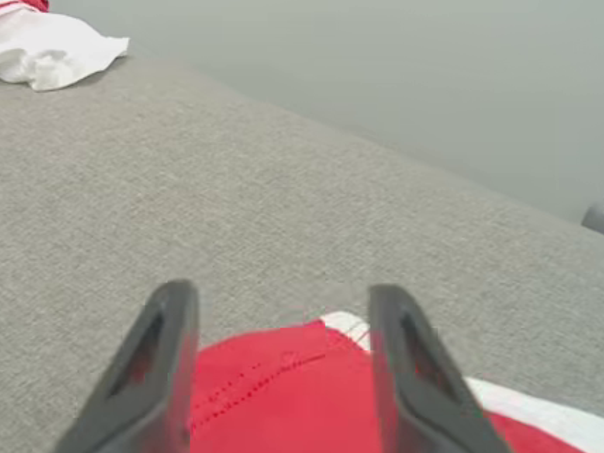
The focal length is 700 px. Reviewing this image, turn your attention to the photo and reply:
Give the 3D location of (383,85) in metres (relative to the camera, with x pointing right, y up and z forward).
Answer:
(0.083, 0.145, 0.723)

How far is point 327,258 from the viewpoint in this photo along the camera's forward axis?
308mm

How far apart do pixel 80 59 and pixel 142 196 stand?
168mm

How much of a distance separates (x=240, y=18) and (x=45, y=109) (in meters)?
0.42

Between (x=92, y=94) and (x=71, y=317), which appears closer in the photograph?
(x=71, y=317)

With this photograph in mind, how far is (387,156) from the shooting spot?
1.399 ft

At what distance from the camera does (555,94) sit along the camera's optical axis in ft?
2.05

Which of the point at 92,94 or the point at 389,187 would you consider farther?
the point at 92,94

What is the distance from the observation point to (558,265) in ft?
1.08

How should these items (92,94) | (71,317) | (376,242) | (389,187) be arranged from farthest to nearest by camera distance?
1. (92,94)
2. (389,187)
3. (376,242)
4. (71,317)

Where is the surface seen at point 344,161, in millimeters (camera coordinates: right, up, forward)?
(24, 38, 405)

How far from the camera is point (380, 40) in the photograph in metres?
0.70

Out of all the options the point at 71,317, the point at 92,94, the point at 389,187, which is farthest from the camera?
the point at 92,94

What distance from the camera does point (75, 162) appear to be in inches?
14.27

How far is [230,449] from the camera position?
0.17 meters

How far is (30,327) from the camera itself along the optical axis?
258mm

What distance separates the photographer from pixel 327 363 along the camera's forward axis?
0.20 metres

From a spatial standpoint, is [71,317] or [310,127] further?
[310,127]

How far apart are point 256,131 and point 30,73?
0.15 metres

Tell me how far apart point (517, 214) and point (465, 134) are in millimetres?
327

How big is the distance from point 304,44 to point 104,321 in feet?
1.81

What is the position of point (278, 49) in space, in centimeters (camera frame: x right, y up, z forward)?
(-2.7, 19.7, 78.3)

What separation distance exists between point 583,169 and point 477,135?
0.10 m
